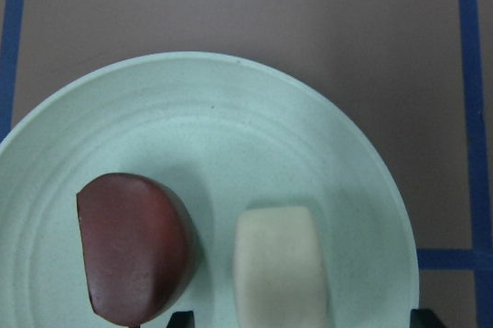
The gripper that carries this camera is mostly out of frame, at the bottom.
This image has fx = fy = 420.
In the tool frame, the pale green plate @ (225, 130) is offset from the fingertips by 1 inch to the left, 3 inches up and 2 inches forward.
